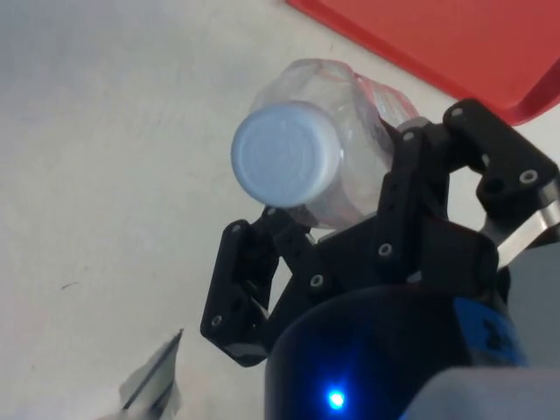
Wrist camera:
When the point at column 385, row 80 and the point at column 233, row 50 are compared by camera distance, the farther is the point at column 385, row 80.
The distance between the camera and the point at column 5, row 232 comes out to 42.6 cm.
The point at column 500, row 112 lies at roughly 55.1 cm from the camera.
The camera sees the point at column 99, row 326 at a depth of 55.1 cm.
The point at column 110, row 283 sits 51.3 cm from the camera.
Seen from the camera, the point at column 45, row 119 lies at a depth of 37.4 cm.
